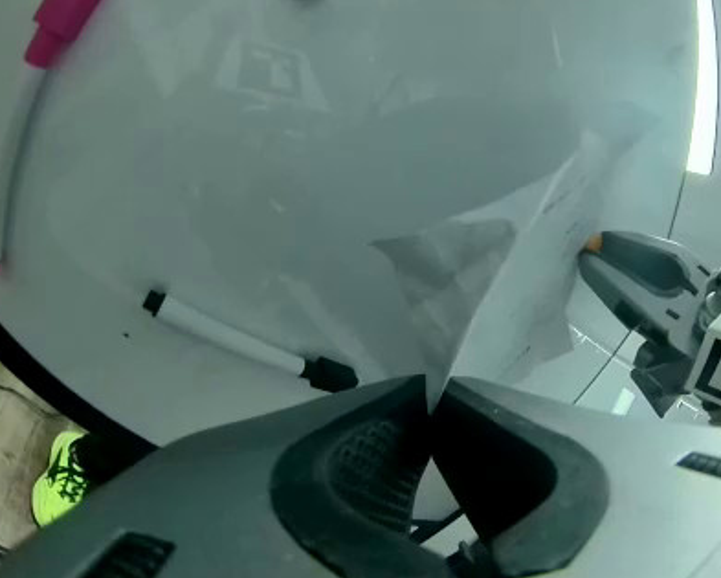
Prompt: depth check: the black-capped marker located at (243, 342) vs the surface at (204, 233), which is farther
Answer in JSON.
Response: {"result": "black-capped marker located at (243, 342)"}

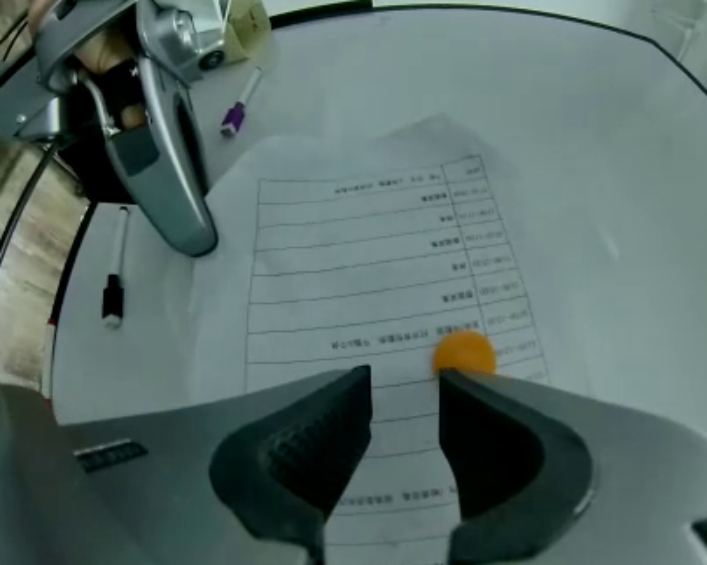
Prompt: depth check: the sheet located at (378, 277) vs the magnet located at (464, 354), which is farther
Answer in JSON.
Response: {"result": "sheet"}

